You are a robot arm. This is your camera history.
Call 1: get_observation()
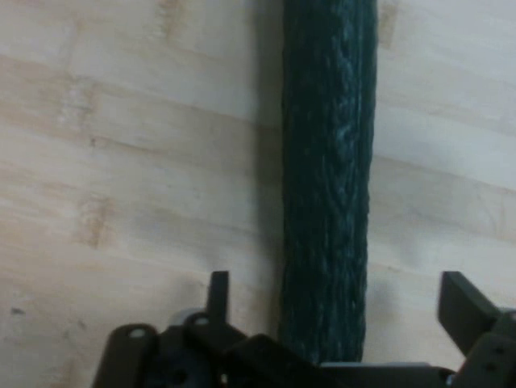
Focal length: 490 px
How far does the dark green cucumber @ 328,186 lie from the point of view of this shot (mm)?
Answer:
189
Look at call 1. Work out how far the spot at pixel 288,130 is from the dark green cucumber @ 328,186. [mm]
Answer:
29
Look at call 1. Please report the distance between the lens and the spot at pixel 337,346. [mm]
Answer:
189
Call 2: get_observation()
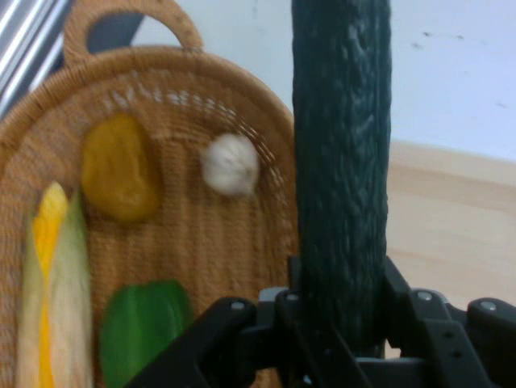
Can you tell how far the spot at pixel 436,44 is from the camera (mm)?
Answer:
437
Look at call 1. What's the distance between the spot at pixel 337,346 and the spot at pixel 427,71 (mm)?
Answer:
130
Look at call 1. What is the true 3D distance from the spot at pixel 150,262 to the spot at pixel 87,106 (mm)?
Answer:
73
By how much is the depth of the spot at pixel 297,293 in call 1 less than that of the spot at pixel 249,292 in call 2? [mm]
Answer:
194
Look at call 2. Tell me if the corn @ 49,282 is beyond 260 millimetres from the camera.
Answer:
yes
